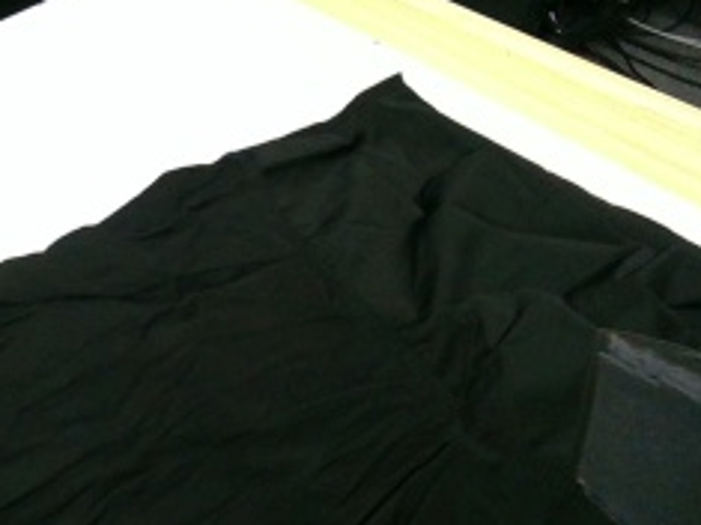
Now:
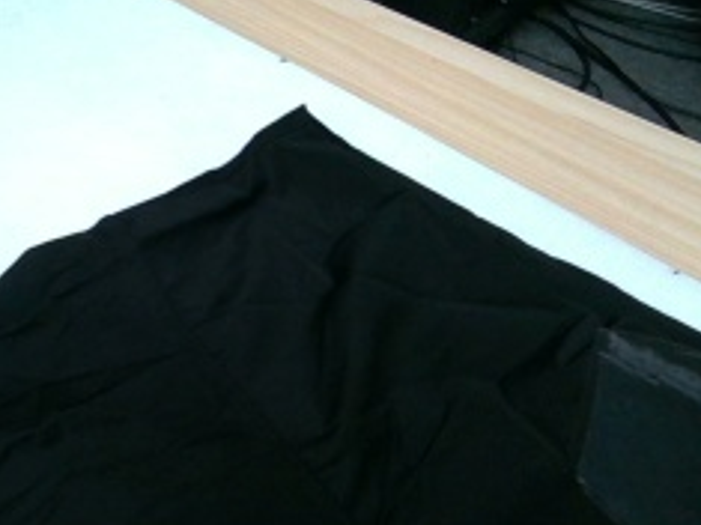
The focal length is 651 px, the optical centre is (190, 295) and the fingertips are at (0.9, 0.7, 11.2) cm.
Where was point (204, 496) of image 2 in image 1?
[318, 360]
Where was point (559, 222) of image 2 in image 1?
[620, 178]
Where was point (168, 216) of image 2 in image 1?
[284, 154]
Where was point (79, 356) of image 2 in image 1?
[210, 254]
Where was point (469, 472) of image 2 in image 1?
[539, 354]
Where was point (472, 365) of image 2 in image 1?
[541, 280]
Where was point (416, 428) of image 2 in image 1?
[493, 320]
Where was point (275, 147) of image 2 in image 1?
[374, 106]
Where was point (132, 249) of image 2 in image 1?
[255, 176]
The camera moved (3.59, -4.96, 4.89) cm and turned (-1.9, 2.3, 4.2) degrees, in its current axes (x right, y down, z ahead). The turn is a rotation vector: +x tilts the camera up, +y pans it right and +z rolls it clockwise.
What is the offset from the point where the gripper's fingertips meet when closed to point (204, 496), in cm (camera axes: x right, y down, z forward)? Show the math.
Same point in image 1: (318, 360)
Lens distortion: small
Corrected for the turn = (318, 360) rotated by (1.9, -2.3, -4.2) degrees = (294, 329)
Shift in y = 329 - 496 = -167 px
Pixels from centre = 329 - 295 = 34 px
Depth = (focal length * move down - pixels from centre * move ahead) / shift = (651 * (-4.96) - 34 * 4.89) / (-167) = (-3228.96 - 166.26) / (-167) = -3395.22 / (-167) = 20.3 cm
Right of the camera = (x - centre x) * depth / focal length = (204 - 190) * 20.3 / 651 = 0.4 cm
Down from the camera = (y - centre y) * depth / focal length = (496 - 295) * 20.3 / 651 = 6.3 cm
From the fingertips = (right, down, depth) - fingertips = (0.4, 6.3, 20.3) - (0.9, 0.7, 11.2) = (-0.5, 5.6, 9.1) cm
Between the fingers? no
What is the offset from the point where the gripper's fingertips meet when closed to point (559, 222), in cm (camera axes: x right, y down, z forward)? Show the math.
Same point in image 1: (620, 178)
Lens distortion: small
Corrected for the turn = (620, 178) rotated by (1.9, -2.3, -4.2) degrees = (576, 129)
Shift in y = 129 - 222 = -93 px
Pixels from centre = 129 - 295 = -166 px
Depth = (focal length * move down - pixels from centre * move ahead) / shift = (651 * (-4.96) - (-166) * 4.89) / (-93) = (-3228.96 - (-811.74)) / (-93) = -2417.22 / (-93) = 26.0 cm
Right of the camera ~ 14.9 cm
Down from the camera ~ -2.9 cm
From the fingertips = (right, down, depth) - fingertips = (14.9, -2.9, 26.0) - (0.9, 0.7, 11.2) = (14.0, -3.6, 14.8) cm
Between the fingers? no
